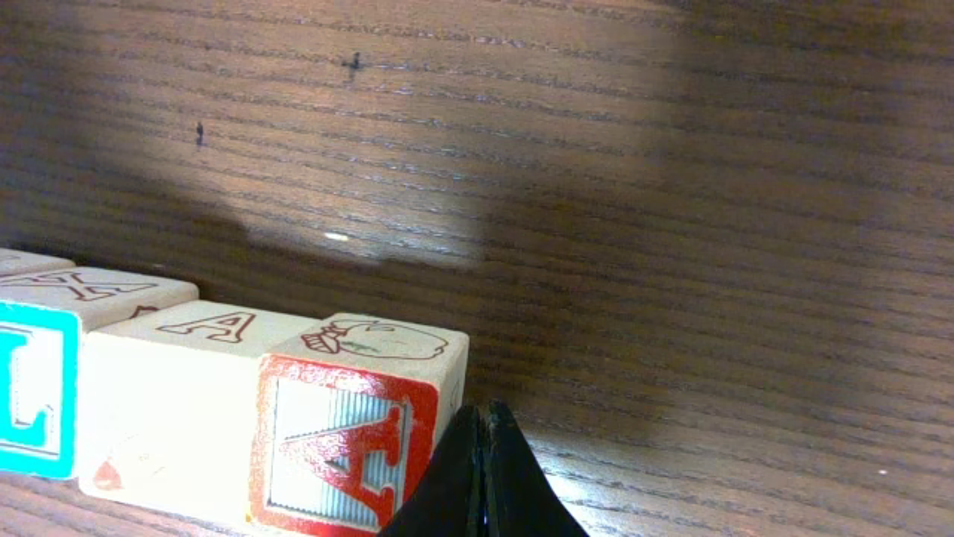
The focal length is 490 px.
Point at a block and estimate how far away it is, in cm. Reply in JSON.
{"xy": [362, 379], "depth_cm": 7.3}
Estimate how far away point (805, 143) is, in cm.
8.7
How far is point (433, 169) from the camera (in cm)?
9.8
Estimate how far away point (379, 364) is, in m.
0.076
